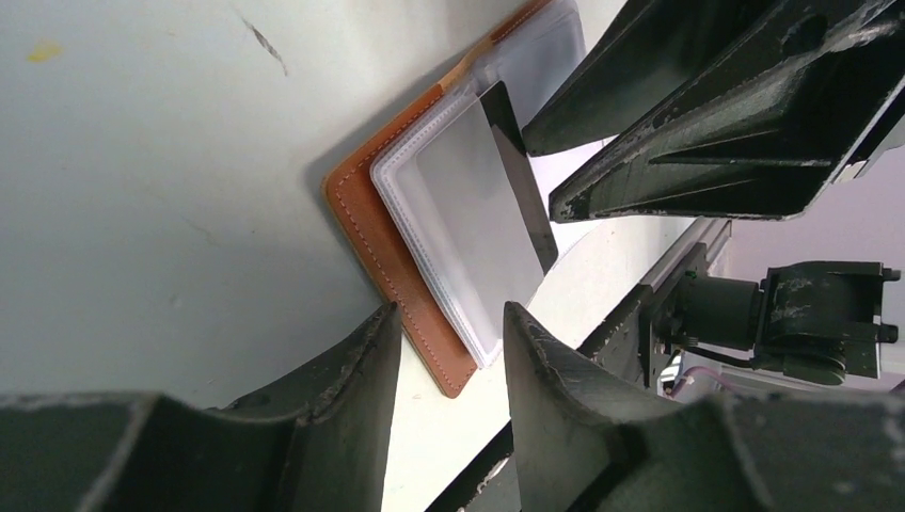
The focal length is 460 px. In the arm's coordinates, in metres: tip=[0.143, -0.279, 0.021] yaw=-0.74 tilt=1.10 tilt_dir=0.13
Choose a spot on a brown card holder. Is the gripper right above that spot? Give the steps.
Brown card holder: pixel (350, 192)
Where the gripper would land: (424, 307)
Gap right in the image ~ -0.029 m
Gap up in the image ~ 0.039 m
Image right, in the arm's axes = (cos(yaw), sin(yaw)) = (cos(-0.74), sin(-0.74)) = (0.738, -0.674)
Image up, in the arm's axes = (-sin(yaw), cos(yaw)) = (0.674, 0.738)
Move = gap right * image right + gap up * image up = -0.029 * (0.738, -0.674) + 0.039 * (0.674, 0.738) = (0.005, 0.048) m
New position = tip + move = (0.143, -0.279) + (0.005, 0.048) = (0.148, -0.231) m
Length of the move = sqrt(0.005**2 + 0.048**2) = 0.048 m
Lined up (within 0.02 m)? 0.048 >= 0.02, so no
